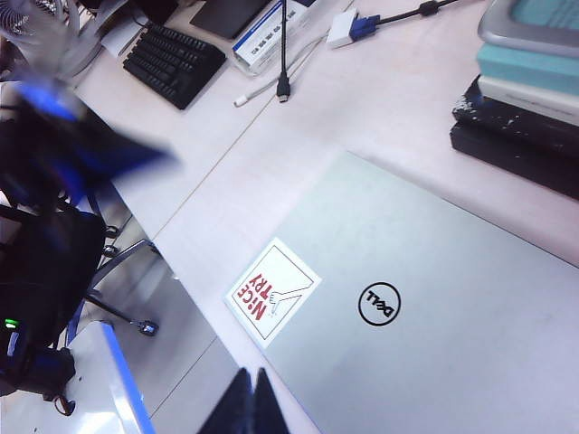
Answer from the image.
The round Dell logo at (x=378, y=304), left or right of the fingertips, and how much?
Right: 81 mm.
please estimate depth for the white red-lettered sticker at (x=270, y=291)
454 mm.
Estimate how much forward motion is left before the fingertips draw even with the round Dell logo at (x=378, y=304).
219 mm.
